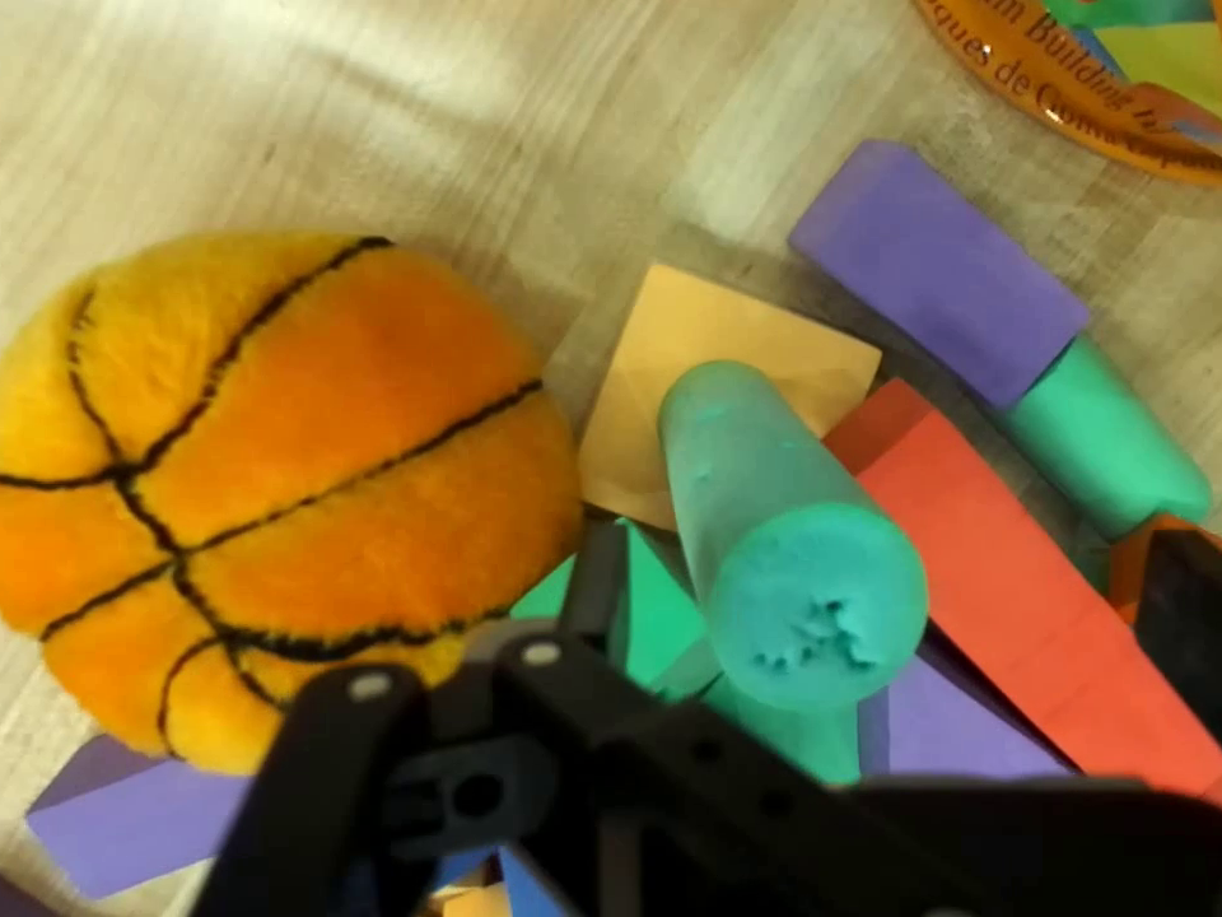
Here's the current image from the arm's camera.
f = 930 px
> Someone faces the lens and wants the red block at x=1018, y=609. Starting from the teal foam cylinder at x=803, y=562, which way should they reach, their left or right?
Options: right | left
left
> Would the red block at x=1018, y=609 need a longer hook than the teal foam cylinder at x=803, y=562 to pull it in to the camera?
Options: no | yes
yes
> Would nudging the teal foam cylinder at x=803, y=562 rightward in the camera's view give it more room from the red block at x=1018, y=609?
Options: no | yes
no
